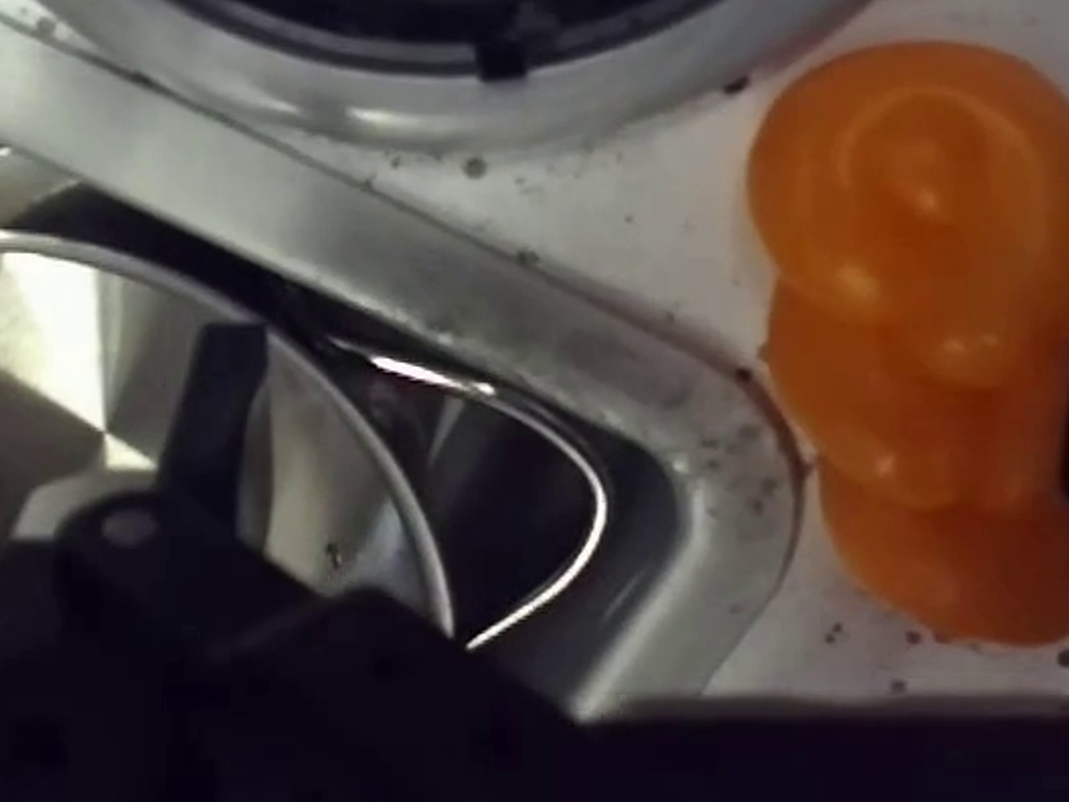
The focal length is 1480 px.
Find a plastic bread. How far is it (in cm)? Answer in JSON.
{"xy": [920, 331], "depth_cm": 15.7}
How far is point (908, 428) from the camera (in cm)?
16.3
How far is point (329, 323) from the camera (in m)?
0.20
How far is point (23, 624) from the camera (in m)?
0.11
